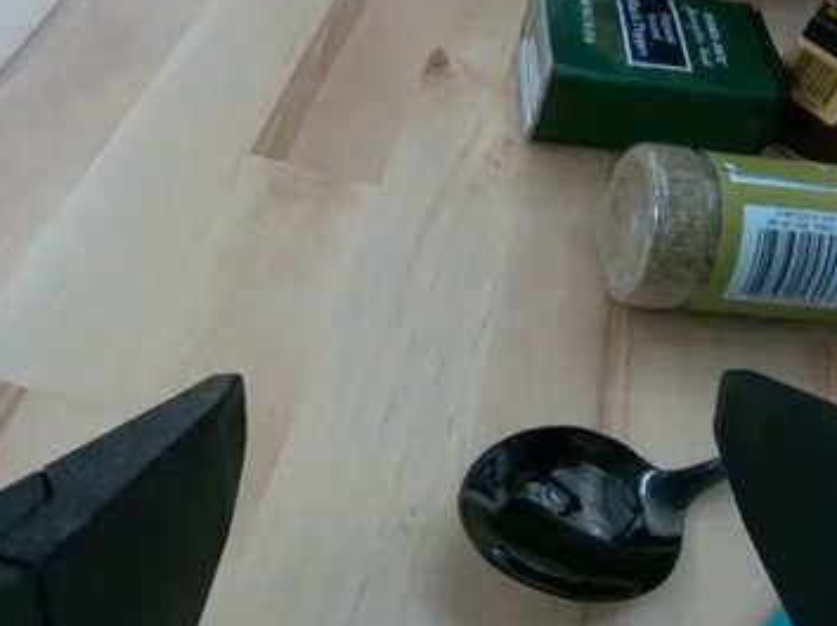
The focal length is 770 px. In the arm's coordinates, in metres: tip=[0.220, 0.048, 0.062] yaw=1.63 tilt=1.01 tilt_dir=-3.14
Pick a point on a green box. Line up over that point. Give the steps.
Green box: at (651, 64)
Going straight down, the gripper lands at: (427, 571)
Gap right in the picture ≈ 0.070 m
Gap up in the picture ≈ 0.150 m
Picture right, in the arm's axes = (cos(yaw), sin(yaw)) = (cos(1.63), sin(1.63)) = (-0.059, 0.998)
Picture up, in the arm's axes = (-sin(yaw), cos(yaw)) = (-0.998, -0.059)
Move = gap right * picture right + gap up * picture up = 0.070 * (-0.059, 0.998) + 0.150 * (-0.998, -0.059) = (-0.154, 0.061) m
New position = tip + move = (0.220, 0.048) + (-0.154, 0.061) = (0.066, 0.109) m
Distance to move = sqrt((-0.154)^2 + 0.061^2) = 0.166 m
Already lined up (within 0.02 m)? 0.166 >= 0.02, so no
